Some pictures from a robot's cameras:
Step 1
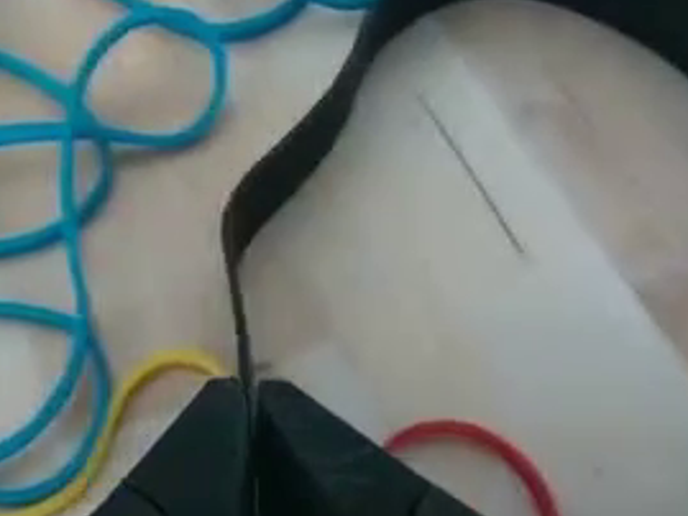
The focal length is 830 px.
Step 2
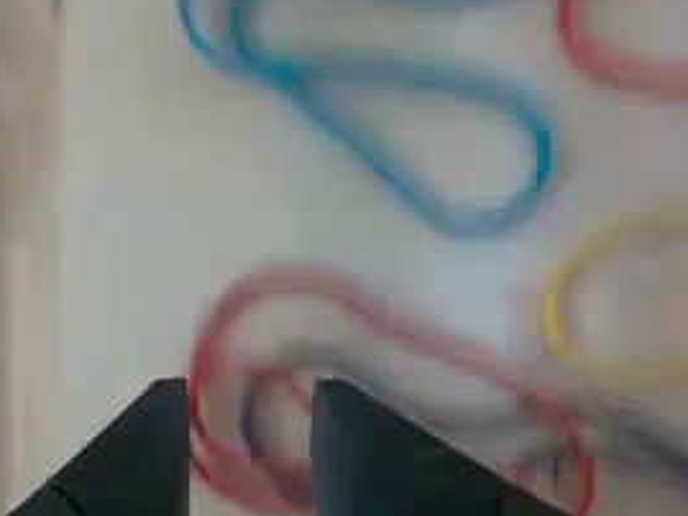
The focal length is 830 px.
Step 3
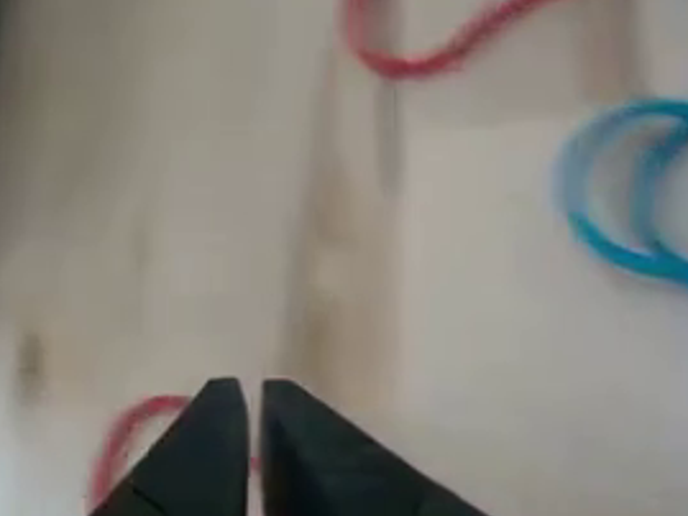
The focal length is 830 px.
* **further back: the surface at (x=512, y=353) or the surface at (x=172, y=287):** The surface at (x=172, y=287)
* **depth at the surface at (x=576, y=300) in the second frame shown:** 0.155 meters
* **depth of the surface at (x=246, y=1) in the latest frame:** 0.190 meters
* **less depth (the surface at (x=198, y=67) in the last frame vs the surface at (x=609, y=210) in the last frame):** The surface at (x=609, y=210) in the last frame
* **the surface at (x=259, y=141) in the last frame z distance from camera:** 0.177 meters
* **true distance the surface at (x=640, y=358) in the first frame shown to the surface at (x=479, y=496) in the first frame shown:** 0.033 meters
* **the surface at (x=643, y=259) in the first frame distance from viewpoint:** 0.142 meters
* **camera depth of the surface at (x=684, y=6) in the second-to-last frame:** 0.165 meters
